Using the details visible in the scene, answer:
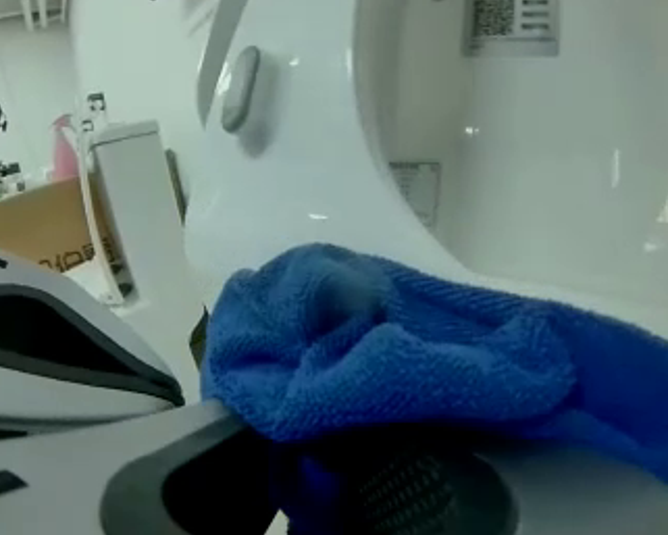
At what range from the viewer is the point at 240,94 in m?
0.112

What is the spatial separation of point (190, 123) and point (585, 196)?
831 mm

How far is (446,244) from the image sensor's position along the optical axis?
0.558 ft

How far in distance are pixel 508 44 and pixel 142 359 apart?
0.743ft

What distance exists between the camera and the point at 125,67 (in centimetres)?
101.2

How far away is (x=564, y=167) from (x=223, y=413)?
0.168 meters

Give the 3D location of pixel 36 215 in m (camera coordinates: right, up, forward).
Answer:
(-0.803, 0.124, 0.644)

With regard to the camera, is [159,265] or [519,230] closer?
[519,230]

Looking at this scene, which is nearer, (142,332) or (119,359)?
(119,359)

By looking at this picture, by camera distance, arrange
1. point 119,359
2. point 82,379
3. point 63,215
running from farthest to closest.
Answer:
1. point 63,215
2. point 119,359
3. point 82,379

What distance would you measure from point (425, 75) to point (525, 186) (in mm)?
82

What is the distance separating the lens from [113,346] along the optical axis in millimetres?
114

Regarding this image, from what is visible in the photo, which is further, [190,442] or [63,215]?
[63,215]

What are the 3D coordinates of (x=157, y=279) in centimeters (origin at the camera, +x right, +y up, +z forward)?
(-35.1, -3.0, 57.7)

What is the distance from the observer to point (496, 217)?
0.494 feet

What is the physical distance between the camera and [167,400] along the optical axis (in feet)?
0.373

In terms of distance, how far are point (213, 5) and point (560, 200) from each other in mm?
677

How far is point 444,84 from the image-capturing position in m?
0.150

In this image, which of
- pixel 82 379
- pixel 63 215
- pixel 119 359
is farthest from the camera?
pixel 63 215

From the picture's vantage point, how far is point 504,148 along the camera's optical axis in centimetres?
14.1

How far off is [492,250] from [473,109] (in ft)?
0.245

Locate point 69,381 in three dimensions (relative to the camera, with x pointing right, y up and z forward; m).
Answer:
(-0.090, -0.042, 0.087)

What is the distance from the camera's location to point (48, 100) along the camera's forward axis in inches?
102.57
